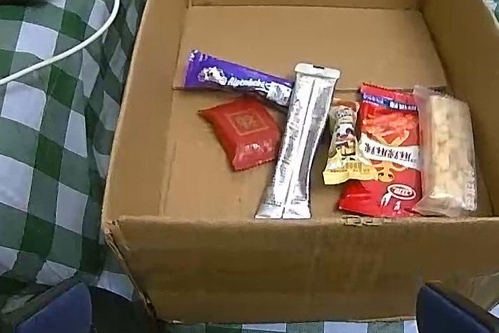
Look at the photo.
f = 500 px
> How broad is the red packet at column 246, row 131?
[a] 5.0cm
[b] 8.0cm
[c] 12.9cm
a
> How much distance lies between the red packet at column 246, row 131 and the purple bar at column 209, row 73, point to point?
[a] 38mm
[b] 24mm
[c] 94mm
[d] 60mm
d
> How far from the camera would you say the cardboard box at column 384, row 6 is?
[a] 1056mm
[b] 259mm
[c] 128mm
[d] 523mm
d
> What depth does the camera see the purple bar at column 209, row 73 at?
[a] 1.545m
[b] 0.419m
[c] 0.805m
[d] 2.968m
b
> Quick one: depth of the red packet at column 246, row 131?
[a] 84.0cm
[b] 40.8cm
b
